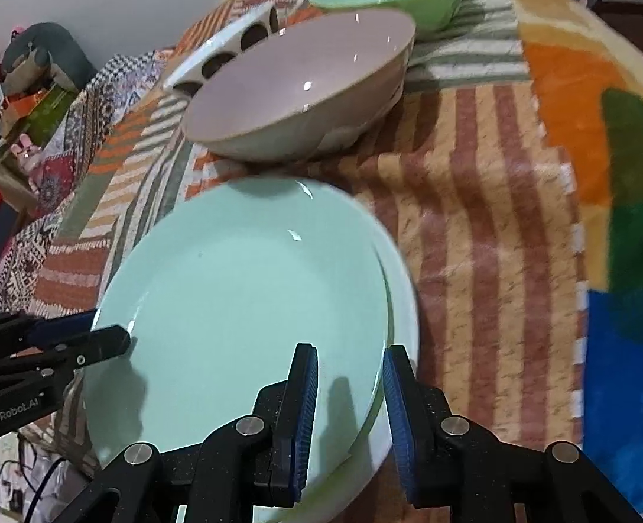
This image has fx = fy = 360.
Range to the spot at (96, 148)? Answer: 83.2cm.
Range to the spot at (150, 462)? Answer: 6.2cm.
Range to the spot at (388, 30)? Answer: 19.5cm.
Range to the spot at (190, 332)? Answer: 18.0cm.
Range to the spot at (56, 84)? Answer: 121.0cm.
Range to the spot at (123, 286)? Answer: 20.5cm.
